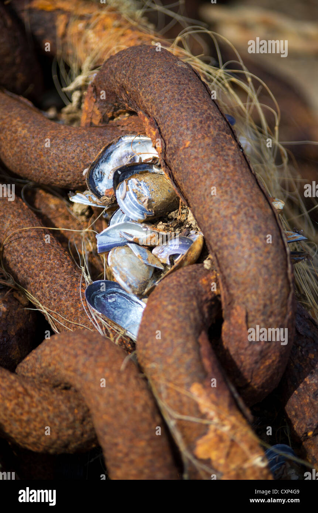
For this image, determine the depth of the broken mussel shell at column 116, row 160. Round it. Write numbers in words.
Answer:
twenty-nine centimetres
what's the real distance the cluster of shell fragments at column 135, row 229 to the point at column 304, row 385
Round it. Write numbers in words.
Answer:
thirteen centimetres
At what distance from the camera does the point at column 78, row 410 appear? Round it. Write numbers in words.
Answer:
twenty-two centimetres
Could you estimate how far the cluster of shell fragments at column 135, row 229 is from the camera? Round it. Write numbers in words.
Answer:
twenty-eight centimetres
How far does the camera sit from the point at column 276, row 299? Round it. Write numbers in words.
Answer:
twenty-two centimetres
Can you tell how far the point at column 304, row 385 is from the camera? Round it. Write numbers in words.
Answer:
twenty-five centimetres
Checking: how far is the point at column 288, row 315 from my camera right now? Round it. Write numbers in words.
Answer:
twenty-three centimetres
